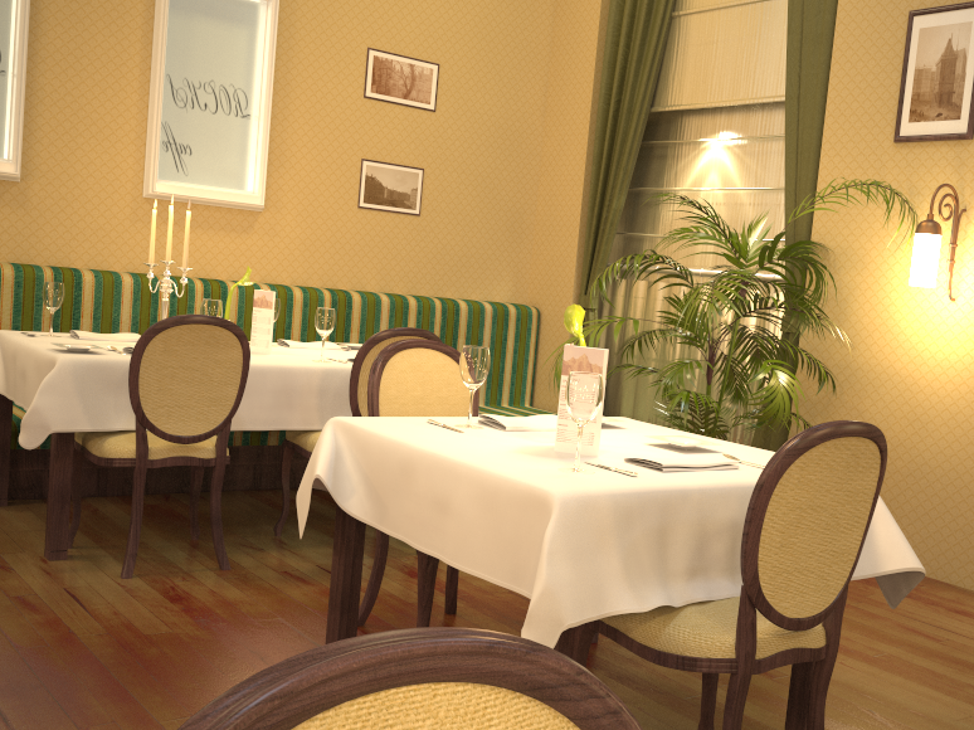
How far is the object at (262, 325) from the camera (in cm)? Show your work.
Edges: (266, 290), (259, 352)
Physical size ≈ 27.8 cm
Size in the image = √((266 - 259)² + (352 - 290)²) = 62 px
Focal length ≈ 1120 px
Depth = focal length · physical size / size in the image = 1120 · 27.8 / 62 = 502.2 cm
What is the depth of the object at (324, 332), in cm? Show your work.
Edges: (324, 306), (324, 359)
Physical size ≈ 22.4 cm
Size in the image = 359 - 306 = 53 px
Depth = focal length · physical size / size in the image = 1120 · 22.4 / 53 = 473.4 cm
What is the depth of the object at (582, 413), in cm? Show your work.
Edges: (583, 371), (578, 472)
Physical size ≈ 23.4 cm
Size in the image = √((583 - 578)² + (472 - 371)²) = 101 px
Depth = focal length · physical size / size in the image = 1120 · 23.4 / 101 = 259.5 cm
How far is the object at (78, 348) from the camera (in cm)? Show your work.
Edges: (51, 346), (106, 349)
Physical size ≈ 20.5 cm
Size in the image = √((106 - 51)² + (349 - 346)²) = 55 px
Depth = focal length · physical size / size in the image = 1120 · 20.5 / 55 = 417.5 cm
